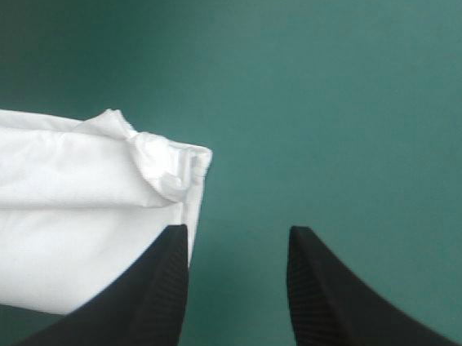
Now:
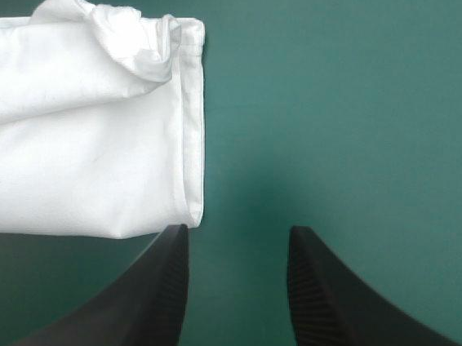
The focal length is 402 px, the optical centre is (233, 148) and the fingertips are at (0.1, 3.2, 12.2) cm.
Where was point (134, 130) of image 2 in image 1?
[138, 230]
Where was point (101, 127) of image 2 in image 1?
[112, 224]
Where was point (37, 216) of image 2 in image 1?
[39, 294]
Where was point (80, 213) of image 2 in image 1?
[77, 296]
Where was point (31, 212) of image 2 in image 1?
[35, 290]
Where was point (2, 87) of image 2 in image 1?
[39, 180]
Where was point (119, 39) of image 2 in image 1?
[152, 163]
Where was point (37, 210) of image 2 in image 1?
[42, 288]
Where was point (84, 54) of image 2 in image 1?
[117, 165]
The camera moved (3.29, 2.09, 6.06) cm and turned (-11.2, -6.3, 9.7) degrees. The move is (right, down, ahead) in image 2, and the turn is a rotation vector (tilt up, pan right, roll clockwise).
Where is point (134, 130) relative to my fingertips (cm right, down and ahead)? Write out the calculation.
Match in image 1: (138, 230)
Lens distortion: small
With the camera's turn undone = (138, 230) rotated by (11.2, 6.3, -9.7) degrees = (193, 160)
Parallax in x = 193 - 134 = 59 px
Pixels from centre = 193 - 233 = -40 px
Depth = (focal length * move right - pixels from centre * move ahead) / parallax = (402 * 3.29 - (-40) * 6.06) / 59 = (1322.58 - (-242.4)) / 59 = 1564.98 / 59 = 26.5 cm
Right of the camera = (x - centre x) * depth / focal length = (134 - 233) * 26.5 / 402 = -6.5 cm
Down from the camera = (y - centre y) * depth / focal length = (130 - 148) * 26.5 / 402 = -1.2 cm
Offset = (right, down, depth) - fingertips = (-6.5, -1.2, 26.5) - (0.1, 3.2, 12.2) = (-6.6, -4.4, 14.3) cm
Between the fingers? no
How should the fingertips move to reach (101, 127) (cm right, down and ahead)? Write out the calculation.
Match in image 1: (112, 224)
Lens distortion: small
With the camera's turn undone = (112, 224) rotated by (11.2, 6.3, -9.7) degrees = (168, 159)
Parallax in x = 168 - 101 = 67 px
Pixels from centre = 168 - 233 = -65 px
Depth = (focal length * move right - pixels from centre * move ahead) / parallax = (402 * 3.29 - (-65) * 6.06) / 67 = (1322.58 - (-393.9)) / 67 = 1716.48 / 67 = 25.6 cm
Right of the camera = (x - centre x) * depth / focal length = (101 - 233) * 25.6 / 402 = -8.4 cm
Down from the camera = (y - centre y) * depth / focal length = (127 - 148) * 25.6 / 402 = -1.3 cm
Offset = (right, down, depth) - fingertips = (-8.4, -1.3, 25.6) - (0.1, 3.2, 12.2) = (-8.5, -4.5, 13.4) cm
Between the fingers? no
